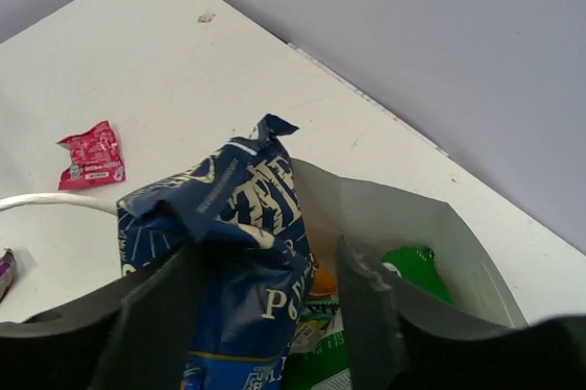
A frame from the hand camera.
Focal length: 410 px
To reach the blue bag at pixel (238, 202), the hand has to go left.
